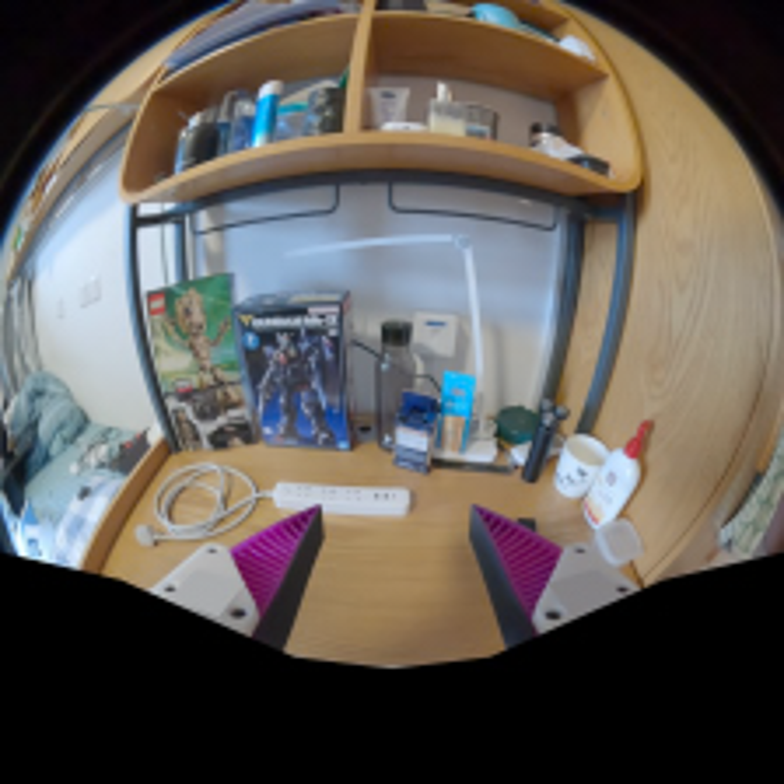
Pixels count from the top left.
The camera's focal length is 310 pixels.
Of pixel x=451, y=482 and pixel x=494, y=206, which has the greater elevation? It's pixel x=494, y=206.
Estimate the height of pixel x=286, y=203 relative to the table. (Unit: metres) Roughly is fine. It's 0.49 m up.
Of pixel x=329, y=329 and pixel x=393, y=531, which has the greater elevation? Pixel x=329, y=329 is higher.
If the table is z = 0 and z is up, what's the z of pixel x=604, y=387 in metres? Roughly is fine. It's 0.19 m up.
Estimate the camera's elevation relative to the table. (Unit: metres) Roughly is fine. It's 0.40 m up.
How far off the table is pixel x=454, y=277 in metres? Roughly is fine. Its height is 0.32 m.
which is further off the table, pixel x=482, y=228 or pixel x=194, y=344 Pixel x=482, y=228 is higher.
